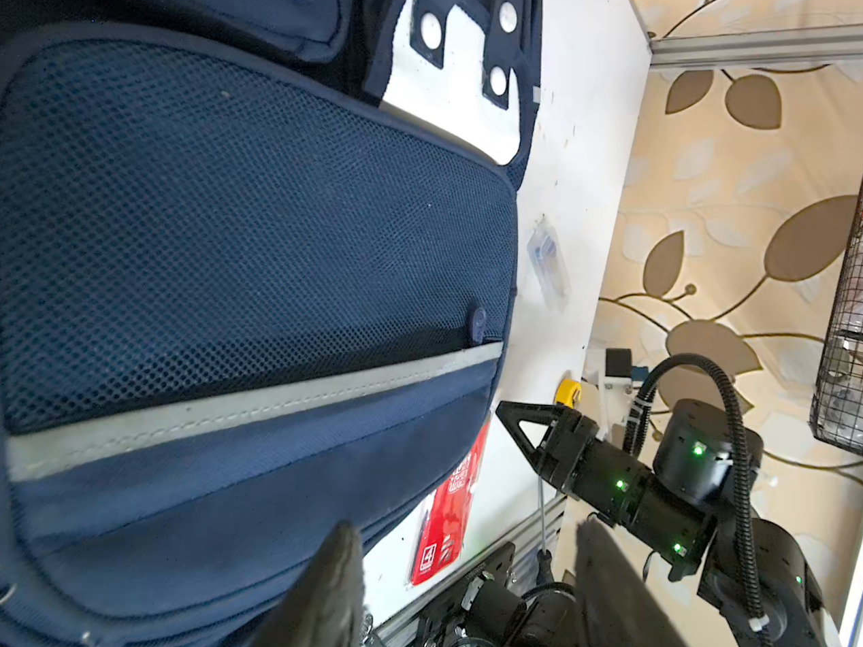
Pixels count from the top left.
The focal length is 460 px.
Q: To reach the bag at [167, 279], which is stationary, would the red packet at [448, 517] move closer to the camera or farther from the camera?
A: closer
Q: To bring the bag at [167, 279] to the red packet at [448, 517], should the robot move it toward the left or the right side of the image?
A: right
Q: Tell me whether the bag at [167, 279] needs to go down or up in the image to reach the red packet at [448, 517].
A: down
